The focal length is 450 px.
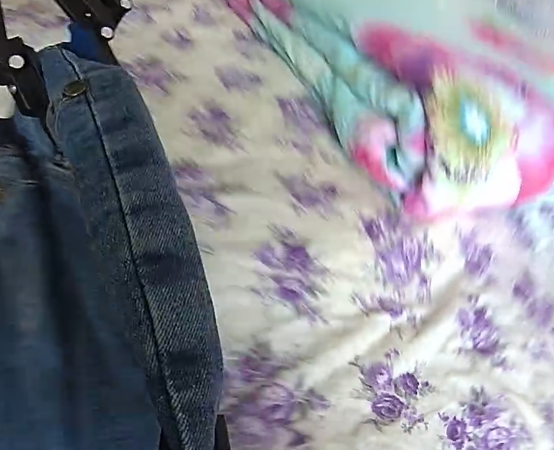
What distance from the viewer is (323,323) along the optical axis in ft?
0.924

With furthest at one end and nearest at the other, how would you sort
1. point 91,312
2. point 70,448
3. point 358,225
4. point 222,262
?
point 358,225
point 222,262
point 91,312
point 70,448

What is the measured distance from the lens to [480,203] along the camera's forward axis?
38.6 cm

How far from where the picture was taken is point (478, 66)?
366 mm

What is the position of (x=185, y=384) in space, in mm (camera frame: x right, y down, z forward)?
(-23, 40, 107)

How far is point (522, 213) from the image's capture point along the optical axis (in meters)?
0.442

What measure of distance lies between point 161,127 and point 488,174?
0.909ft

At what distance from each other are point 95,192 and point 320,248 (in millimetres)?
187

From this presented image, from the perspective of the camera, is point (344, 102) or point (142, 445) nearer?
point (142, 445)

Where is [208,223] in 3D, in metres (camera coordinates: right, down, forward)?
(-0.045, -0.001, 0.292)

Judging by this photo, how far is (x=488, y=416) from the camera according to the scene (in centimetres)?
27.2

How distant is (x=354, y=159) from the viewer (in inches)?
15.23

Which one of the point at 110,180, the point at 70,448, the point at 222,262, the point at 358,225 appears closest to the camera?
the point at 110,180

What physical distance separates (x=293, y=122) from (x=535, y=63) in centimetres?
31.4

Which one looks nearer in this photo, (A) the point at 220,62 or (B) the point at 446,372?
(B) the point at 446,372

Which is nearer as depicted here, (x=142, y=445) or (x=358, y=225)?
(x=142, y=445)

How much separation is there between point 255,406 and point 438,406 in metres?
0.127

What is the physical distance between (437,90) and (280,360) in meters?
0.241

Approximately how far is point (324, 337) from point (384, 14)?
0.319 metres

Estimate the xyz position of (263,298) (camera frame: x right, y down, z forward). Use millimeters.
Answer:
(-8, 46, 277)

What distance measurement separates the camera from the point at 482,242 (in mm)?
384

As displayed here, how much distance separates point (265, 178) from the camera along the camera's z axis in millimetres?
337

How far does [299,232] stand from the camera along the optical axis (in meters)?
0.309
